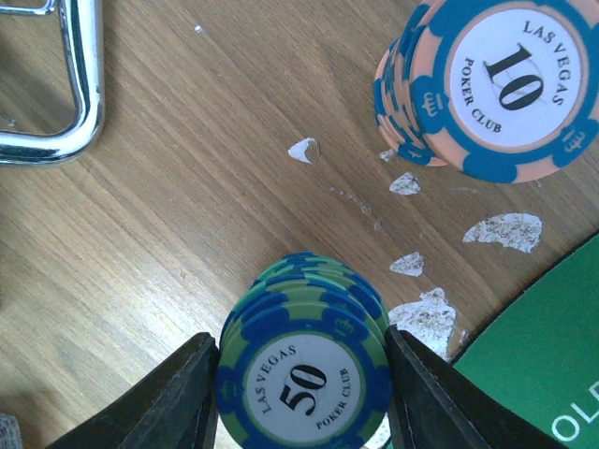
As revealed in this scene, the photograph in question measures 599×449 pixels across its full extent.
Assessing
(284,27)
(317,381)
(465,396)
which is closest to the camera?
(465,396)

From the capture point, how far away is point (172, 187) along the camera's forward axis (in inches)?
4.72

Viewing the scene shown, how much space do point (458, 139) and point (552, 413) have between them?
0.119 m

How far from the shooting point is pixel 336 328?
0.081 m

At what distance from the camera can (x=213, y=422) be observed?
88 millimetres

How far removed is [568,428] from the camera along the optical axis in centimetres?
13.0

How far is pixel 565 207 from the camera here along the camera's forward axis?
12.4 centimetres

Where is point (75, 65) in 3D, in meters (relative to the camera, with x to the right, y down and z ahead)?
(-0.066, -0.047, 0.106)

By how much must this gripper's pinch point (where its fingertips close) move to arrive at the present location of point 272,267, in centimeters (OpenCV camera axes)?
(-0.9, -2.0, 1.4)

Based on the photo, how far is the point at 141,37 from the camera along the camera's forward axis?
114 mm

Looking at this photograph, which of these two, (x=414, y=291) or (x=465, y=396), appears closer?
(x=465, y=396)

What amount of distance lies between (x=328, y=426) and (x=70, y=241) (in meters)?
0.100

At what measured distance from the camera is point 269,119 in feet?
0.388

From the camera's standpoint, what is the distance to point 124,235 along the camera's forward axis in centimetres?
12.1

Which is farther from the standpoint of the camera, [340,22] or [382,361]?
[340,22]

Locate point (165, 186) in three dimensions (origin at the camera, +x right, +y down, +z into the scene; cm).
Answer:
(-4.5, -1.3, 12.0)

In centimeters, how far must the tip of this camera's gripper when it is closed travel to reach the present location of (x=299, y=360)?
1.5

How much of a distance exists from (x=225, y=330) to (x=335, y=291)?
29 mm

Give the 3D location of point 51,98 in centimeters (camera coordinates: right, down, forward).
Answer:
(-8.0, -4.1, 11.5)

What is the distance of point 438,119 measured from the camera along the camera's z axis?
7.0cm

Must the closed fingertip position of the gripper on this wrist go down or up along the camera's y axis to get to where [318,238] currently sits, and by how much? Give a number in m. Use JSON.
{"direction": "up", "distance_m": 0.029}

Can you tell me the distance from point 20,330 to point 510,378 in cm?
17.1

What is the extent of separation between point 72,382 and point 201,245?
6.7cm

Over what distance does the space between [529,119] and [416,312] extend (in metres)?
0.076

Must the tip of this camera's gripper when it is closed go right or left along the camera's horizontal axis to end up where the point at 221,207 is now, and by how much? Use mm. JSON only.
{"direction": "left", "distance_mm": 27}

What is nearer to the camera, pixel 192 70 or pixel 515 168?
pixel 515 168

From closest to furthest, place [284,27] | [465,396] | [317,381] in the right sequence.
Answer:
[465,396] → [317,381] → [284,27]
